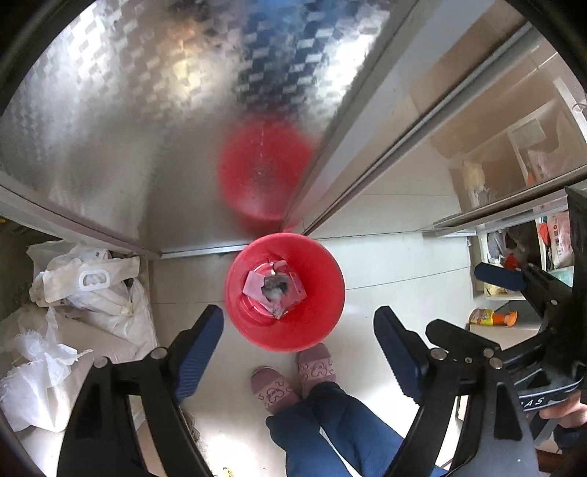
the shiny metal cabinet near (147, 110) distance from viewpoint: 9 cm
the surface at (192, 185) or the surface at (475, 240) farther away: the surface at (475, 240)
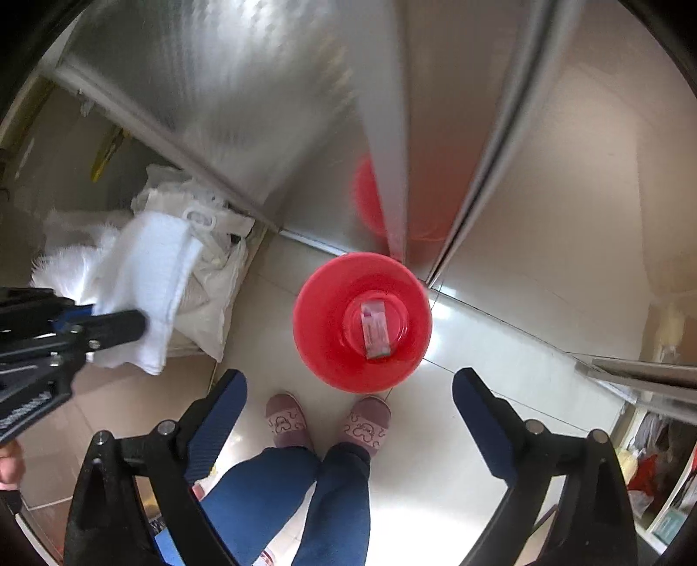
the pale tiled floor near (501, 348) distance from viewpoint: 52 cm
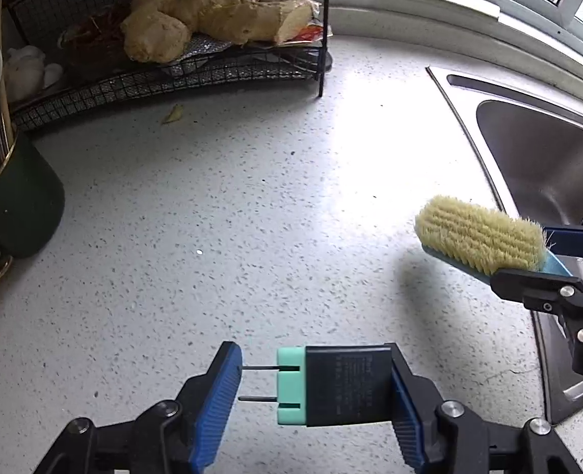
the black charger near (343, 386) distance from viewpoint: 9 cm
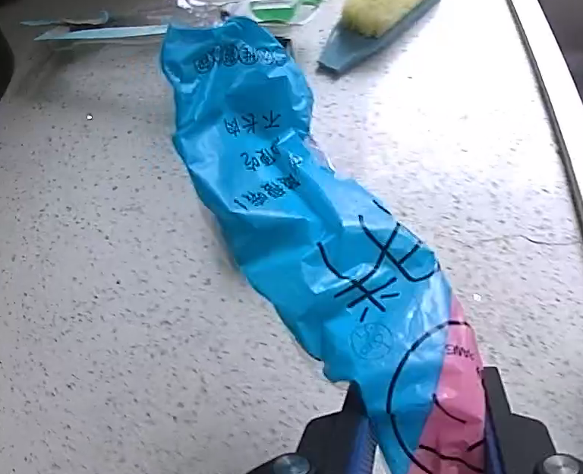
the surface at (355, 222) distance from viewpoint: 10 cm
